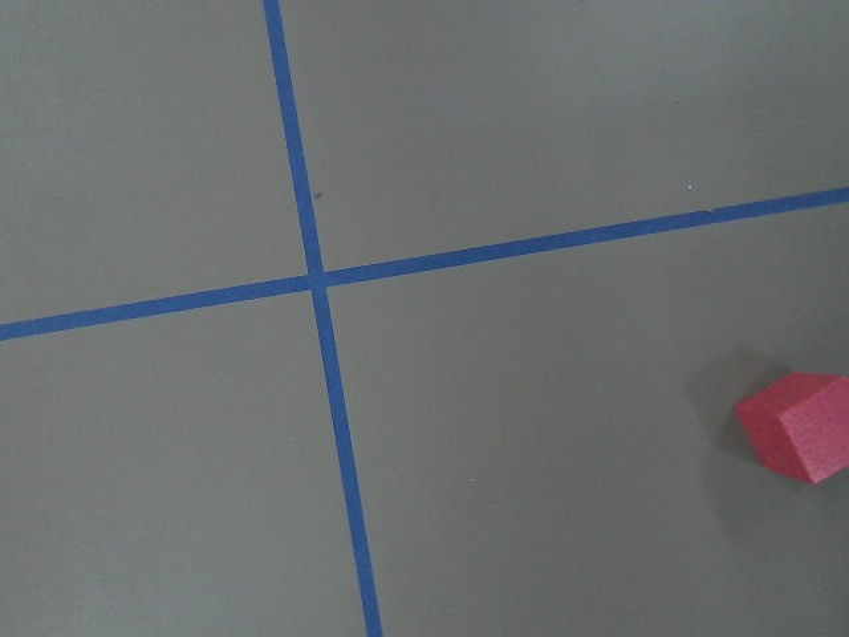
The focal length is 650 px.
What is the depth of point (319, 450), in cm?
38.9
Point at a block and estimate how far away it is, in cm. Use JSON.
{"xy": [793, 421], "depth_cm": 35.5}
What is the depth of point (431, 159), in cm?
39.8
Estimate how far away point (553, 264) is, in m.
0.40
